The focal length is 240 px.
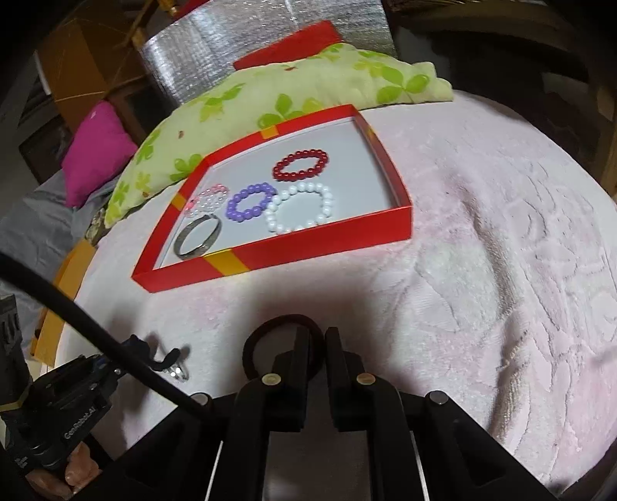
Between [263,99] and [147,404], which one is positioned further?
[263,99]

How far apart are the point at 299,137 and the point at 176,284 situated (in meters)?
0.264

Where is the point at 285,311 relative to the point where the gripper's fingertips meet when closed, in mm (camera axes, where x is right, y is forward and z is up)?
(-19, 23, 11)

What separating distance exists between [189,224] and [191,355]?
166 millimetres

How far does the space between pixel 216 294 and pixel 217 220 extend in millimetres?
95

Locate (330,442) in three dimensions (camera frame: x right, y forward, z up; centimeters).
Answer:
(0.9, 9.9, -8.8)

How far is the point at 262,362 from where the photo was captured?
13.5 cm

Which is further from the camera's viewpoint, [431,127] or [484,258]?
[431,127]

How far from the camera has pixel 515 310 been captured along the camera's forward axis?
9.5 cm

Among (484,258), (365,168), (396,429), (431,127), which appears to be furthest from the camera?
(431,127)

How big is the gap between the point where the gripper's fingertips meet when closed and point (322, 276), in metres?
0.045

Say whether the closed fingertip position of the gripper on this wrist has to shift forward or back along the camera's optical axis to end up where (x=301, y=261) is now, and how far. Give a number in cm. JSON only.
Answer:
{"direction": "forward", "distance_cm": 4.3}

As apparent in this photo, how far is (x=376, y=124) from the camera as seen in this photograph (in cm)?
29.4

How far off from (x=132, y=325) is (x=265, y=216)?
19.2cm

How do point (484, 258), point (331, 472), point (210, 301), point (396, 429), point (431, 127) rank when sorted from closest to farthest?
point (396, 429) < point (331, 472) < point (484, 258) < point (210, 301) < point (431, 127)

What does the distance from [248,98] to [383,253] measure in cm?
39.1

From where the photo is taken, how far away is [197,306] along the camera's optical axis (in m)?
0.182

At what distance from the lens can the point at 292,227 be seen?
18.8 centimetres

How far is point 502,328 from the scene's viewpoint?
0.325ft

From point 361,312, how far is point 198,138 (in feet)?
1.470

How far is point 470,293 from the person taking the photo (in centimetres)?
11.9

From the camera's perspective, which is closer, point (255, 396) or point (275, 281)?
point (255, 396)

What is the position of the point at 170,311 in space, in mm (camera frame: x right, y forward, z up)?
(-133, 191, -38)

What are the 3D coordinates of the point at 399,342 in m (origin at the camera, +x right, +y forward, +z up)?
(0.047, 0.119, -0.038)

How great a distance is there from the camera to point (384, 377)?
110mm

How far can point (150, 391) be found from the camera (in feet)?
0.484

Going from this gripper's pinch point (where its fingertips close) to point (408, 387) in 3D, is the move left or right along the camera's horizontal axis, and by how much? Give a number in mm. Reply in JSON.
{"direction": "right", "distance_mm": 48}
